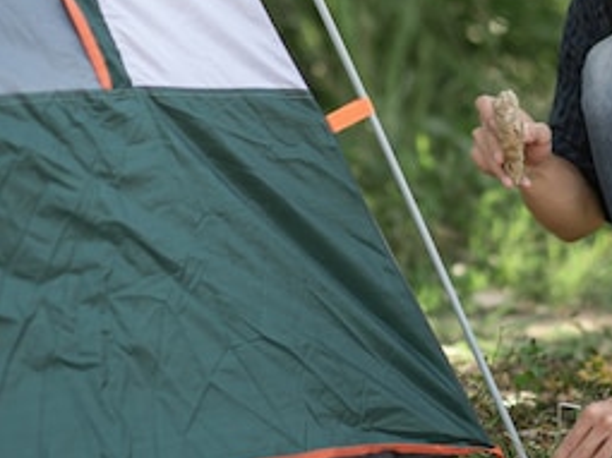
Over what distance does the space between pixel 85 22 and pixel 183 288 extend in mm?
384

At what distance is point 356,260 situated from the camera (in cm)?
283

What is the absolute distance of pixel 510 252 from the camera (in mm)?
4897

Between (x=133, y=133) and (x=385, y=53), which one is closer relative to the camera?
(x=133, y=133)

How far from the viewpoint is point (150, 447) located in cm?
252

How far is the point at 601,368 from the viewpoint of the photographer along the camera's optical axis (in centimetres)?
359

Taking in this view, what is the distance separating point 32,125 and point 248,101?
1.26 ft

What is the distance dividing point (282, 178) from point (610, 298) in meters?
2.04

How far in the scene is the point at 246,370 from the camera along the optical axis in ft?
8.71

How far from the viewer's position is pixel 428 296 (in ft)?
15.0

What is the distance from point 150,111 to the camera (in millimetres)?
2671

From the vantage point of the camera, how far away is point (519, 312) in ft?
15.1

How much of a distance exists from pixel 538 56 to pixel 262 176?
3.28 m

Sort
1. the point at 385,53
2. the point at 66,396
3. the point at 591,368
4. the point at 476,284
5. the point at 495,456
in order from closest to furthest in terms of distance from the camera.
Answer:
1. the point at 66,396
2. the point at 495,456
3. the point at 591,368
4. the point at 476,284
5. the point at 385,53

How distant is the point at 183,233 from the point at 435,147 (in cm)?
291

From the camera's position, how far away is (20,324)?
2462mm

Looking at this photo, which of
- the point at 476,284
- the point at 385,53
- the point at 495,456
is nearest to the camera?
the point at 495,456

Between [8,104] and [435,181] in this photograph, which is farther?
[435,181]

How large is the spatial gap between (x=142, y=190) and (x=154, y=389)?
271 millimetres

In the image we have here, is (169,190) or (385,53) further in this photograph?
(385,53)

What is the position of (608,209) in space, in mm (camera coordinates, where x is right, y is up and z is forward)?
(498, 31, 3195)

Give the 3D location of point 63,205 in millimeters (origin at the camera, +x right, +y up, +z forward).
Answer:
(-313, 32, 2544)

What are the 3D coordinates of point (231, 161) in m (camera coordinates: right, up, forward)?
(-0.10, 0.09, 2.75)
